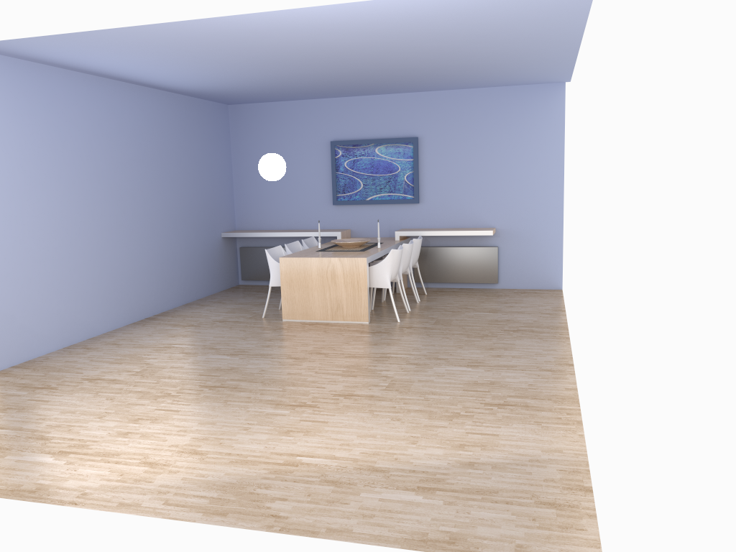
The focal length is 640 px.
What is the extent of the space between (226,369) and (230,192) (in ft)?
15.5

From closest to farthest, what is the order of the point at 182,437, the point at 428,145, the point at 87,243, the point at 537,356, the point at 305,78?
the point at 182,437
the point at 537,356
the point at 87,243
the point at 305,78
the point at 428,145

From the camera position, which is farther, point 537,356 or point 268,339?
point 268,339

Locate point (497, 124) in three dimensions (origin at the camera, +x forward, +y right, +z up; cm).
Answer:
(846, 171, 201)

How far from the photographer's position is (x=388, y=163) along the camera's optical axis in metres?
8.86

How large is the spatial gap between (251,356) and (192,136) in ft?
13.0

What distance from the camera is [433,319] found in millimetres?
6998

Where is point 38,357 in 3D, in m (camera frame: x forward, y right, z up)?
(5.91, -3.06, -0.76)

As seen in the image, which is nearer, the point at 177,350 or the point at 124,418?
the point at 124,418

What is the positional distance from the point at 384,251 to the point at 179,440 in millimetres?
4089

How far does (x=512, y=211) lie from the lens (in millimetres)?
8585

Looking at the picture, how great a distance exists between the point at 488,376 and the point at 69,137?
183 inches

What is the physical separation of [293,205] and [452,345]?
4318 mm

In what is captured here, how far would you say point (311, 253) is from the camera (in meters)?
7.36

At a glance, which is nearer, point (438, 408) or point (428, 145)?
point (438, 408)

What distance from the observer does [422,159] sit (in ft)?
28.8

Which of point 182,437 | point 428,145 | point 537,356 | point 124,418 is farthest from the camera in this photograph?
point 428,145

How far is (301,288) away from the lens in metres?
7.03

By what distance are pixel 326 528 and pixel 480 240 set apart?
20.9 feet

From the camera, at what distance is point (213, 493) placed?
3205mm

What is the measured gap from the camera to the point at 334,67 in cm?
662

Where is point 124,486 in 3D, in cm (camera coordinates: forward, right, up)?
(330, -126, -109)

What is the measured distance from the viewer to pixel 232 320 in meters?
7.24
